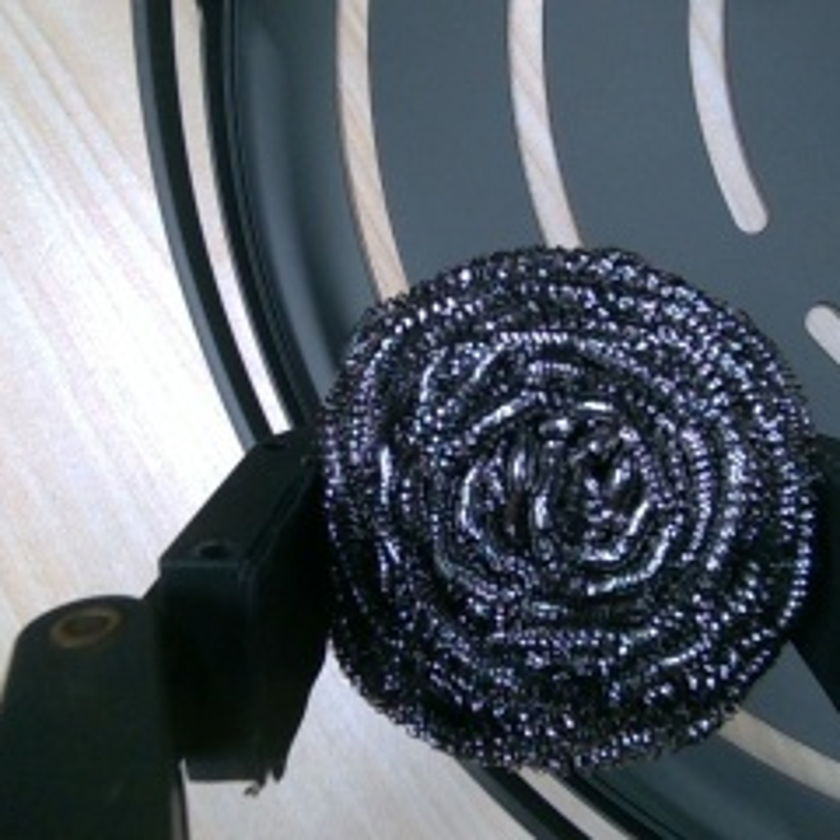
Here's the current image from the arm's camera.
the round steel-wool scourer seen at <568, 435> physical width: 5 cm
